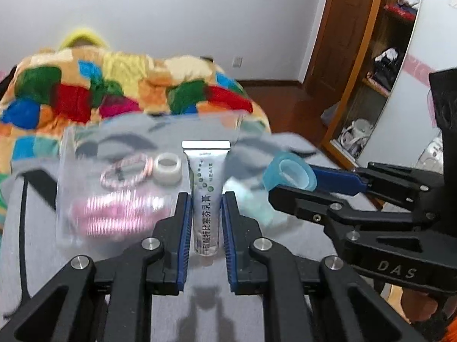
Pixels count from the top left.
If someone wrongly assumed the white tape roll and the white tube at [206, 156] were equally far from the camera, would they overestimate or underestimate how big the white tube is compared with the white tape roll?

Overestimate.

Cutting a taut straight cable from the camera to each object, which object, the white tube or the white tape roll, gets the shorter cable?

The white tube.

